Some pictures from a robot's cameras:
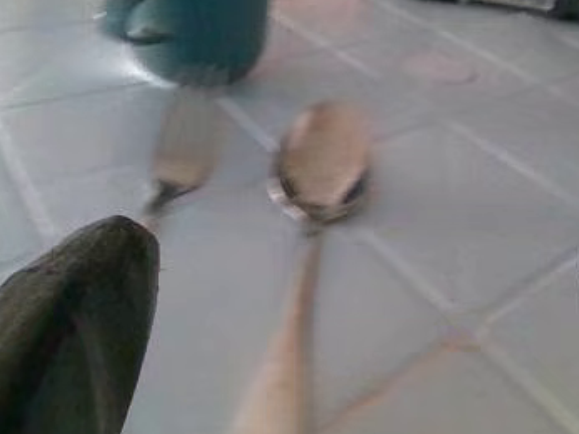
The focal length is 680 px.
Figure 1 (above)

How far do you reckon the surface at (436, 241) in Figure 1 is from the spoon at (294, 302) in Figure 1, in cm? 7.1
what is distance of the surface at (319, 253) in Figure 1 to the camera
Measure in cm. 24.4
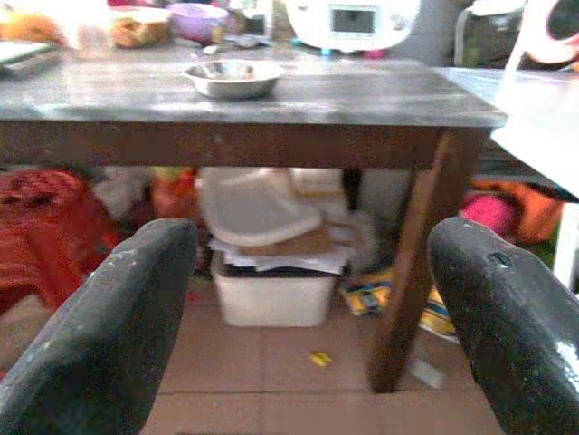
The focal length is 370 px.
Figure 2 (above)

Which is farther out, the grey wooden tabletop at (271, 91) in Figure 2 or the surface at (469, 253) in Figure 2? grey wooden tabletop at (271, 91) in Figure 2
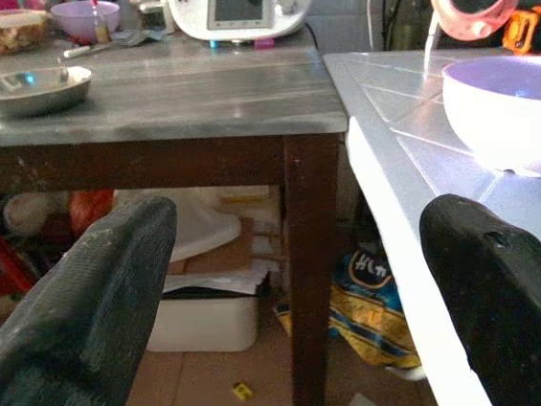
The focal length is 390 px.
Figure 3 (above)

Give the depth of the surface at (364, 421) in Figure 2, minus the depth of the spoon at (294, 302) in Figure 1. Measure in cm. 65.0
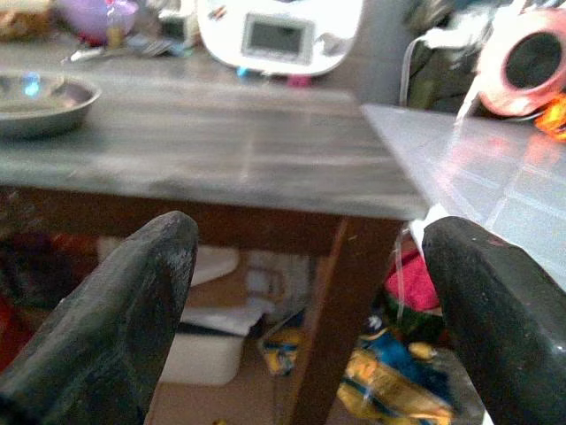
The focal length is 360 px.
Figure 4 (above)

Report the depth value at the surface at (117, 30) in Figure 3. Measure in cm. 90.5
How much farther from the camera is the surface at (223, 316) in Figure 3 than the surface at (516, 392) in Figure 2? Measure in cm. 85.8
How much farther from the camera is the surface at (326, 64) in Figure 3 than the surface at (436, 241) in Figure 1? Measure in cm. 36.9
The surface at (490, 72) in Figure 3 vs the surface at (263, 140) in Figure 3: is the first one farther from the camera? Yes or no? No.
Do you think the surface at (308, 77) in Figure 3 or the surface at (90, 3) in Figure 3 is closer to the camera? surface at (308, 77) in Figure 3
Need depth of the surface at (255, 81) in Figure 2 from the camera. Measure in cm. 48.4
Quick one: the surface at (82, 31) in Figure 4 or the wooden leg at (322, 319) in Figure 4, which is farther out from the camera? surface at (82, 31) in Figure 4
